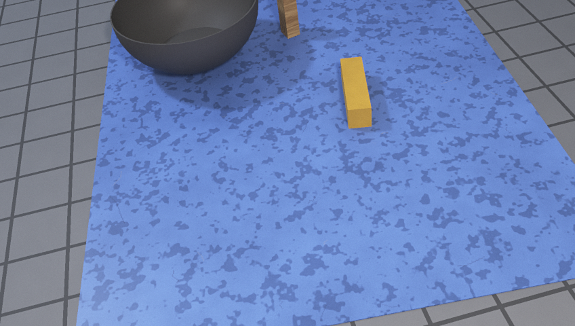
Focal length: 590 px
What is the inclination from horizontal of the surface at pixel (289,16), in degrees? 89 degrees.
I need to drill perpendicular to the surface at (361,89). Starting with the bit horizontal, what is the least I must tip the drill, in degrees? 90 degrees.
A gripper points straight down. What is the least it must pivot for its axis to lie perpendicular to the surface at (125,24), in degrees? 70 degrees.
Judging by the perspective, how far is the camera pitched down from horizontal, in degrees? 45 degrees.
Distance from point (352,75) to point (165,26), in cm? 21.0 cm.
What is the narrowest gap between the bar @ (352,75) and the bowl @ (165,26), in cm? 8.3 cm.
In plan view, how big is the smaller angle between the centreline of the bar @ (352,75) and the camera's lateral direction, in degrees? 89 degrees.
